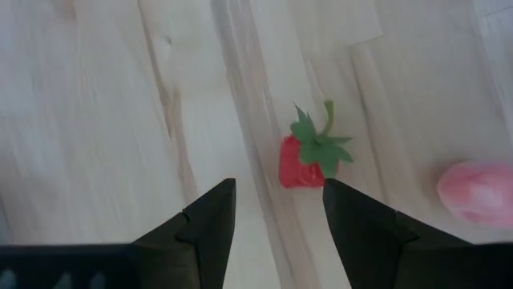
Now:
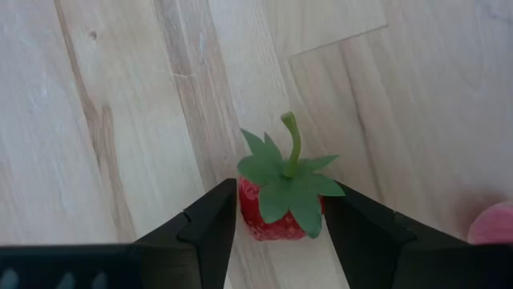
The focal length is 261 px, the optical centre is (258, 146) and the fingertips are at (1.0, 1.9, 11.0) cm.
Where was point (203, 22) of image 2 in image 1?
[249, 32]
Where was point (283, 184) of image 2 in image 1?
[315, 147]
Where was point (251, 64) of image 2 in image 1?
[283, 61]
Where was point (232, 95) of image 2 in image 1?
[268, 82]
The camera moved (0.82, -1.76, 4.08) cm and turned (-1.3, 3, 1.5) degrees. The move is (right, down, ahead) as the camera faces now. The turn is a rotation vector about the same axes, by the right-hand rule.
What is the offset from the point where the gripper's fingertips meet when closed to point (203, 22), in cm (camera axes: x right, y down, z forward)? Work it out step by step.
Match in image 1: (249, 32)
Lens distortion: small
With the camera's turn undone = (249, 32) rotated by (1.3, -3, -1.5) degrees = (232, 25)
Shift in x = 232 - 203 = 29 px
Pixels from centre = 232 - 258 = -26 px
Depth = (focal length * move right - pixels from centre * move ahead) / shift = (261 * 0.82 - (-26) * 4.08) / 29 = (214.02 - (-106.08)) / 29 = 320.1 / 29 = 11.0 cm
Right of the camera = (x - centre x) * depth / focal length = (203 - 258) * 11.0 / 261 = -2.3 cm
Down from the camera = (y - centre y) * depth / focal length = (22 - 146) * 11.0 / 261 = -5.2 cm
Offset = (right, down, depth) - fingertips = (-2.3, -5.2, 11.0) - (1.0, 1.9, 11.0) = (-3.3, -7.1, 0.0) cm
If I closed now, would that point be between the fingertips? no
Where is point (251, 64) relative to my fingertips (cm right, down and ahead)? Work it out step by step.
Match in image 1: (283, 61)
Lens distortion: small
With the camera's turn undone = (283, 61) rotated by (1.3, -3, -1.5) degrees = (267, 54)
Shift in x = 267 - 251 = 16 px
Pixels from centre = 267 - 258 = 9 px
Depth = (focal length * move right - pixels from centre * move ahead) / shift = (261 * 0.82 - 9 * 4.08) / 16 = (214.02 - 36.72) / 16 = 177.3 / 16 = 11.1 cm
Right of the camera = (x - centre x) * depth / focal length = (251 - 258) * 11.1 / 261 = -0.3 cm
Down from the camera = (y - centre y) * depth / focal length = (64 - 146) * 11.1 / 261 = -3.5 cm
Offset = (right, down, depth) - fingertips = (-0.3, -3.5, 11.1) - (1.0, 1.9, 11.0) = (-1.3, -5.4, 0.1) cm
If I closed now, would that point be between the fingertips? no
